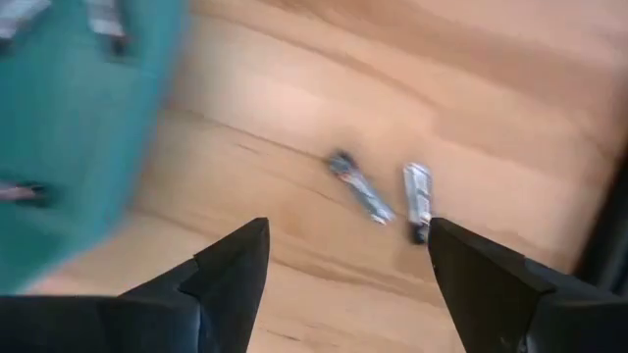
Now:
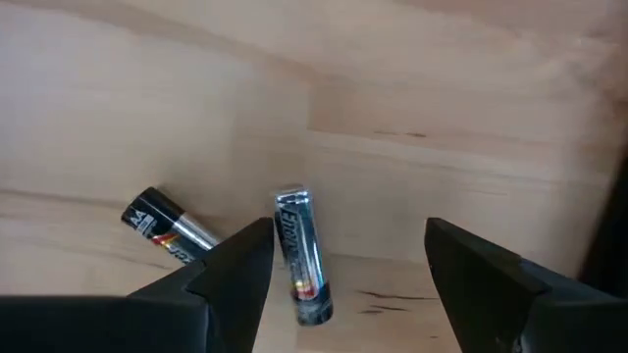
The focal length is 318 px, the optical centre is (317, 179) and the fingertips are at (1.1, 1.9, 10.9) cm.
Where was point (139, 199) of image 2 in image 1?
[337, 156]
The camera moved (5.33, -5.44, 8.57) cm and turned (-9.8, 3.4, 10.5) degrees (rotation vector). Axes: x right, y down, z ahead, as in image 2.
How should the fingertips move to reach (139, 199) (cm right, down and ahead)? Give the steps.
Match in image 1: (337, 156)
Lens distortion: small
Corrected for the turn = (337, 156) rotated by (9.8, -3.4, -10.5) degrees = (309, 99)
Shift in x = 309 − 139 = 170 px
Pixels from centre = 309 − 317 = -8 px
Depth = (focal length × move right − pixels from centre × move ahead) / shift = (318 × 5.33 − (-8) × 8.57) / 170 = (1694.94 − (-68.56)) / 170 = 1763.5 / 170 = 10.4 cm
Right of the camera = (x − centre x) × depth / focal length = (139 − 317) × 10.4 / 318 = -5.8 cm
Down from the camera = (y − centre y) × depth / focal length = (199 − 179) × 10.4 / 318 = 0.7 cm
Offset = (right, down, depth) − fingertips = (-5.8, 0.7, 10.4) − (1.1, 1.9, 10.9) = (-6.9, -1.2, -0.5) cm
Between the fingers? no
